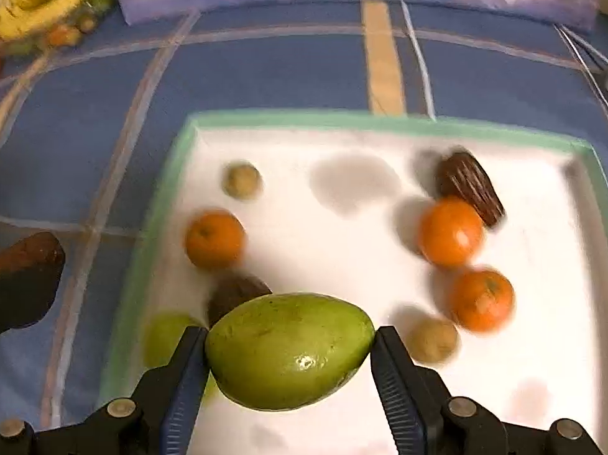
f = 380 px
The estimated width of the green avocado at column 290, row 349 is 2 inches.
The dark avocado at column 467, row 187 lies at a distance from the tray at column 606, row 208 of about 4 inches.
